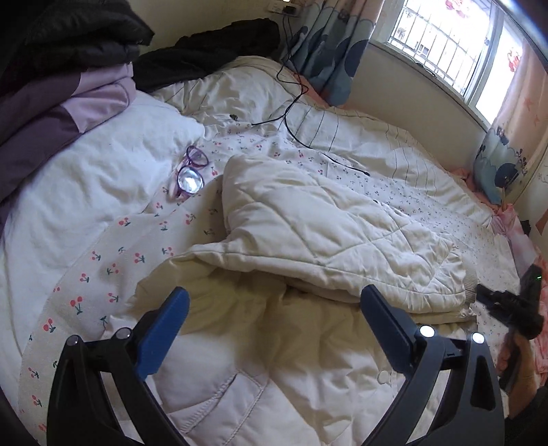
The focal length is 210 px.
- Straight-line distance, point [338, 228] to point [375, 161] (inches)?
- 19.2 in
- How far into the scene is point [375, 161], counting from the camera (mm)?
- 577 mm
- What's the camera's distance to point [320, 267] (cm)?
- 17.8 cm
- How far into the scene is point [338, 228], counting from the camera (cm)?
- 21.1 cm
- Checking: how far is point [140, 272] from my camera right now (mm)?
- 170 mm
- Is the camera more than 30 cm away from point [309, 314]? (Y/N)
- N
